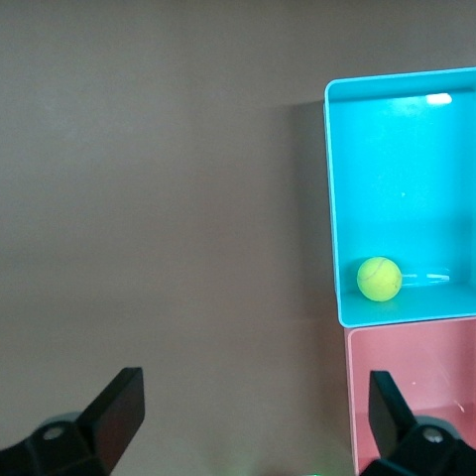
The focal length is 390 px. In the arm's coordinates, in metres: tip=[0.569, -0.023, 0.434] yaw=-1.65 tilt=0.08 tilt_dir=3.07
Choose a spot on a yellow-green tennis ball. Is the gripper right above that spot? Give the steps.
Yellow-green tennis ball: at (378, 273)
Spot straight below the gripper: (275, 222)
Error right in the image ≈ 0.153 m
Error up in the image ≈ -0.073 m
Image right, in the arm's axes = (cos(yaw), sin(yaw)) = (cos(-1.65), sin(-1.65)) = (-0.079, -0.997)
Image up, in the arm's axes = (-sin(yaw), cos(yaw)) = (0.997, -0.079)
Move = error right * image right + error up * image up = 0.153 * (-0.079, -0.997) + (-0.073) * (0.997, -0.079) = (-0.085, -0.147) m
Target = tip + move = (0.569, -0.023) + (-0.085, -0.147) = (0.484, -0.170) m
Distance to move = sqrt((-0.085)^2 + (-0.147)^2) = 0.170 m
Lined up (within 0.02 m)? 0.170 >= 0.02, so no
